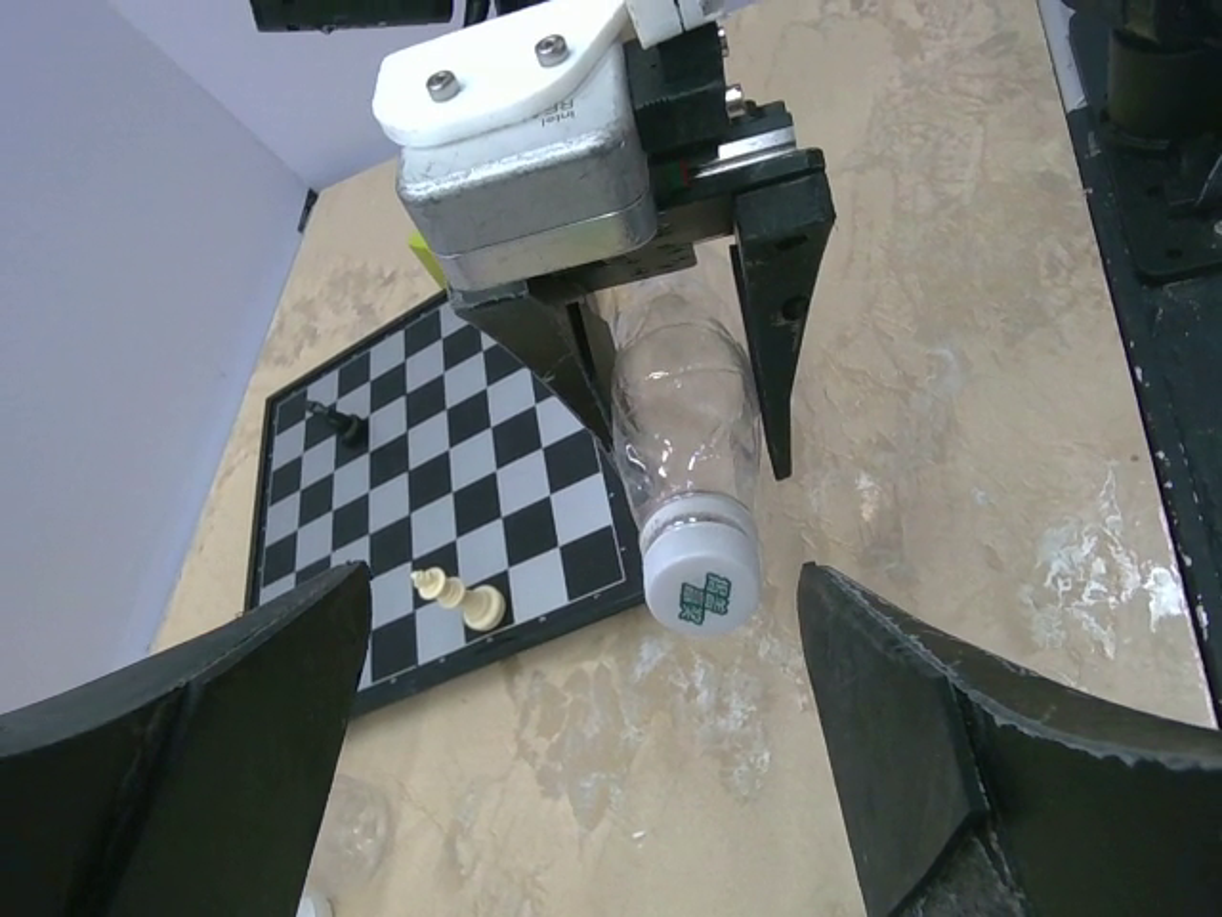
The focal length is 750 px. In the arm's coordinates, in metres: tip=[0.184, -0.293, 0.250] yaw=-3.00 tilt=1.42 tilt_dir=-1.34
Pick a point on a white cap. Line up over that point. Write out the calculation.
White cap: pixel (701, 562)
Where the gripper would land: (869, 767)
Error right in the image ≈ 0.011 m (measured in the arm's xy plane; from this camera angle, the point appears left of the landing spot)
Error up in the image ≈ 0.018 m
Image right, in the arm's axes = (cos(yaw), sin(yaw)) = (cos(-3.00), sin(-3.00)) = (-0.990, -0.141)
Image up, in the arm's axes = (-sin(yaw), cos(yaw)) = (0.141, -0.990)
Move = error right × image right + error up × image up = 0.011 × (-0.990, -0.141) + 0.018 × (0.141, -0.990) = (-0.008, -0.019) m
Target = tip + move = (0.184, -0.293) + (-0.008, -0.019) = (0.176, -0.312) m
Distance to move = √((-0.008)² + (-0.019)²) = 0.021 m
Lined up before the move (within 0.02 m)? 0.021 ≥ 0.02, so no
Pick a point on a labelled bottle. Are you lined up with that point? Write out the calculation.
Labelled bottle: pixel (684, 411)
Where the gripper would land: (869, 767)
Error right in the image ≈ 0.005 m (measured in the arm's xy plane; from this camera angle, the point appears left of the landing spot)
Error up in the image ≈ 0.069 m
Image right, in the arm's axes = (cos(yaw), sin(yaw)) = (cos(-3.00), sin(-3.00)) = (-0.990, -0.141)
Image up, in the arm's axes = (-sin(yaw), cos(yaw)) = (0.141, -0.990)
Move = error right × image right + error up × image up = 0.005 × (-0.990, -0.141) + 0.069 × (0.141, -0.990) = (0.005, -0.069) m
Target = tip + move = (0.184, -0.293) + (0.005, -0.069) = (0.189, -0.362) m
Distance to move = √(0.005² + (-0.069)²) = 0.069 m
Lined up (within 0.02 m)? 0.069 ≥ 0.02, so no
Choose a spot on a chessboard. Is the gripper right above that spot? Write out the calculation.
Chessboard: pixel (472, 476)
Where the gripper would land: (869, 767)
Error right in the image ≈ -0.215 m
Error up in the image ≈ 0.193 m
Image right, in the arm's axes = (cos(yaw), sin(yaw)) = (cos(-3.00), sin(-3.00)) = (-0.990, -0.141)
Image up, in the arm's axes = (-sin(yaw), cos(yaw)) = (0.141, -0.990)
Move = error right × image right + error up × image up = -0.215 × (-0.990, -0.141) + 0.193 × (0.141, -0.990) = (0.240, -0.161) m
Target = tip + move = (0.184, -0.293) + (0.240, -0.161) = (0.424, -0.454) m
Distance to move = √(0.240² + (-0.161)²) = 0.289 m
Lined up (within 0.02 m)? 0.289 ≥ 0.02, so no
